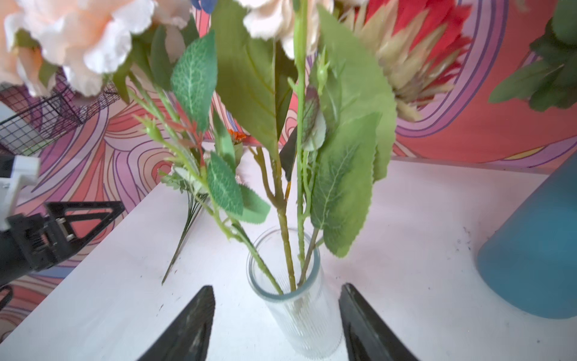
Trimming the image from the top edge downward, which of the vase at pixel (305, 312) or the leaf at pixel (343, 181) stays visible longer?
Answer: The vase.
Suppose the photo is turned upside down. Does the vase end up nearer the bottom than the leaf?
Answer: No.
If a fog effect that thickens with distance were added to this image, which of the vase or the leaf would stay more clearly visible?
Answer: The leaf.
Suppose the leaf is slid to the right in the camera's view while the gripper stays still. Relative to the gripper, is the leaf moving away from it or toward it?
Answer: Away from it.
